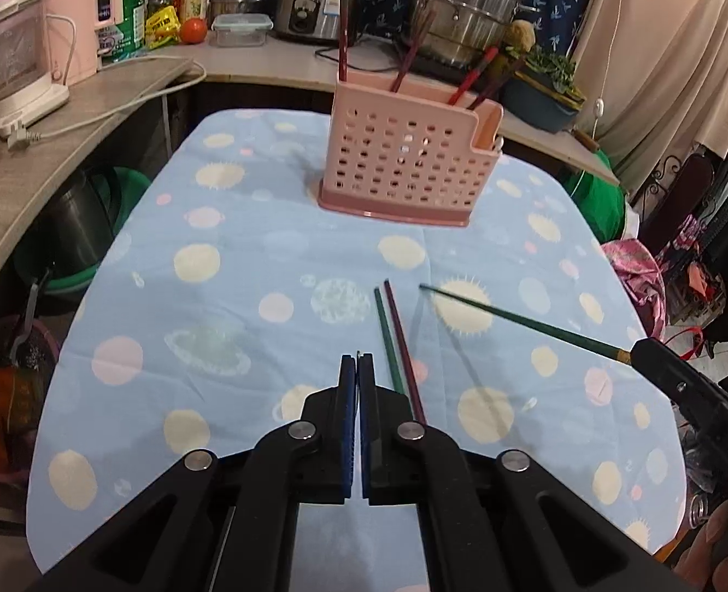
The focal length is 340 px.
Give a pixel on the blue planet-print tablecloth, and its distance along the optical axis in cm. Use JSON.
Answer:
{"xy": [225, 299], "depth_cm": 26.9}

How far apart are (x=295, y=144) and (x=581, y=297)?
442 millimetres

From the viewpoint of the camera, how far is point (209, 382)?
225 millimetres

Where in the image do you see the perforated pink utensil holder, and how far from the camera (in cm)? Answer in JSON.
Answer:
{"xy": [406, 168], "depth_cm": 32.3}

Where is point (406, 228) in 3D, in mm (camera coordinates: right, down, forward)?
(47, -74, 368)

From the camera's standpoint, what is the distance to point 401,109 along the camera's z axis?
26.8cm

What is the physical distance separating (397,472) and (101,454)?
0.752 feet

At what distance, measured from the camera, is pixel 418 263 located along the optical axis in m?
0.340

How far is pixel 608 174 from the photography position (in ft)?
2.214

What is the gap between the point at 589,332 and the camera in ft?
1.094

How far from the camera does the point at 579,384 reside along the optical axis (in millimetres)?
288

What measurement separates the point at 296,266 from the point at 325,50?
0.689 meters

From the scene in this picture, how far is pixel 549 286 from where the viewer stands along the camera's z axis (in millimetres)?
362

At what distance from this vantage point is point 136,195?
55.8 centimetres

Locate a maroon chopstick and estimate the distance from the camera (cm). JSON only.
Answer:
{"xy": [403, 346], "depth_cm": 27.6}

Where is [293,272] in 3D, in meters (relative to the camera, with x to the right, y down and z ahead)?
(-0.064, -0.021, 0.301)

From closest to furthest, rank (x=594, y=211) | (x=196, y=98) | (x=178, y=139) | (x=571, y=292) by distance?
(x=571, y=292) → (x=196, y=98) → (x=178, y=139) → (x=594, y=211)

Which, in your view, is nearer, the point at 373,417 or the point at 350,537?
the point at 373,417

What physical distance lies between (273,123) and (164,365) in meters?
0.408

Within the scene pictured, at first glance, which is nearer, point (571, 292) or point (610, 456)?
point (610, 456)
